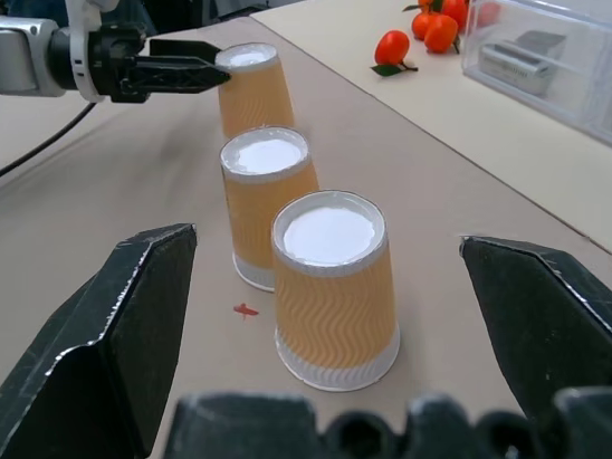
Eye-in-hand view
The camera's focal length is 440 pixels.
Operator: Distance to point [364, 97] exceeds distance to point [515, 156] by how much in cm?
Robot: 9.7 cm
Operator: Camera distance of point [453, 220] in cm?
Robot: 32.6 cm
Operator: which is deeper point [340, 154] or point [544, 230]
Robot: point [340, 154]
